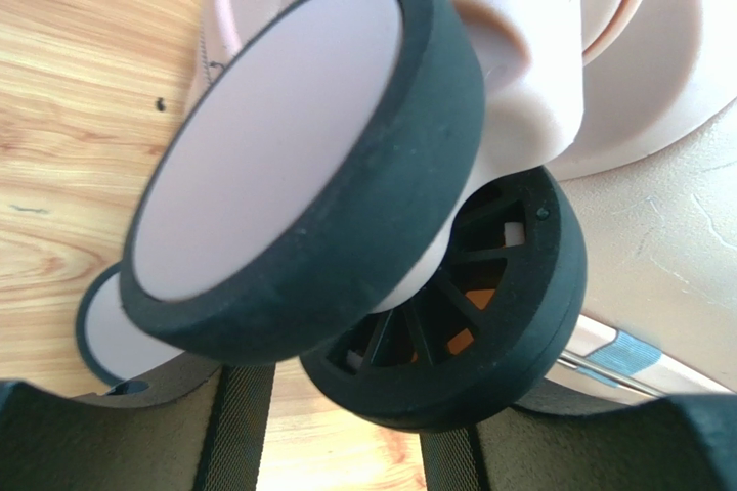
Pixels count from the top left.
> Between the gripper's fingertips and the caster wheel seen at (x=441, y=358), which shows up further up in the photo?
the gripper's fingertips
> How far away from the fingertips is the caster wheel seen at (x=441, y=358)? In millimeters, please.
74 mm
